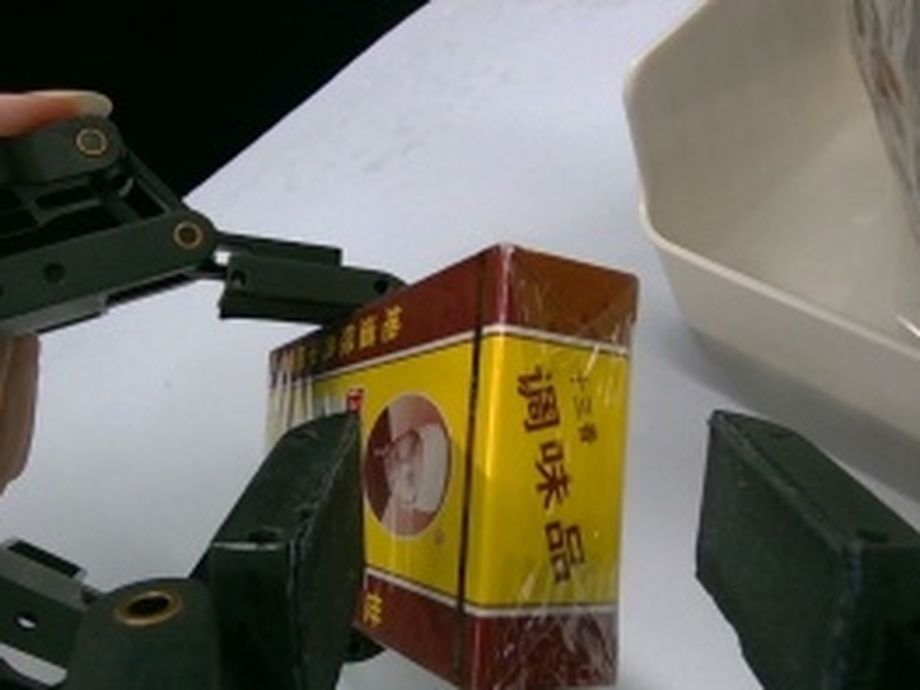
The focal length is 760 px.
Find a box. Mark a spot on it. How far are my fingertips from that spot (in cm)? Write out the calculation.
Where the fingertips would meet: pixel (530, 463), depth ≈ 11.2 cm
Box: pixel (484, 509), depth ≈ 9.7 cm
Ahead = object depth − fingertip depth = 9.7 − 11.2 = -1.5 cm
Right of the fingertips ≈ -0.7 cm
Down from the fingertips ≈ 0.5 cm
Total distance = √(ahead² + right² + down²) = √((-1.5)² + (-0.7)² + 0.5²) = 1.7 cm
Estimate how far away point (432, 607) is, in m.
0.107
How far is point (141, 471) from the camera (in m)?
0.339
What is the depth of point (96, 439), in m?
0.367
